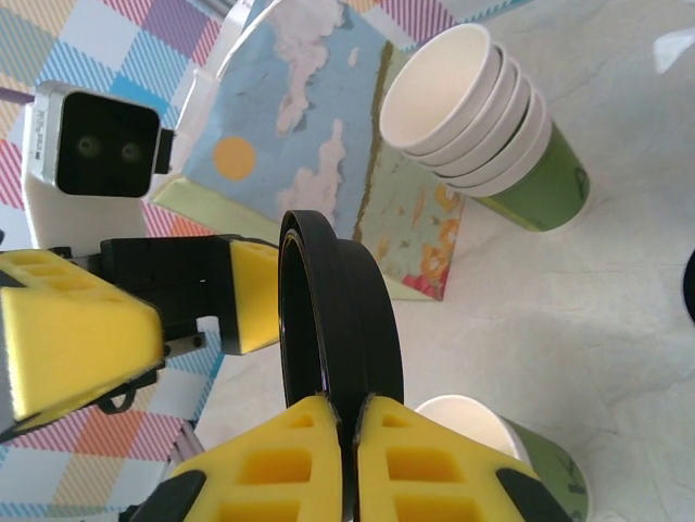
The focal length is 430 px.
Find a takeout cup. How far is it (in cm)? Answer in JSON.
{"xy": [442, 87], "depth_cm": 29.4}
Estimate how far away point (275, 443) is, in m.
0.07
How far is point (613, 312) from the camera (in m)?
0.30
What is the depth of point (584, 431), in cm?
28.6
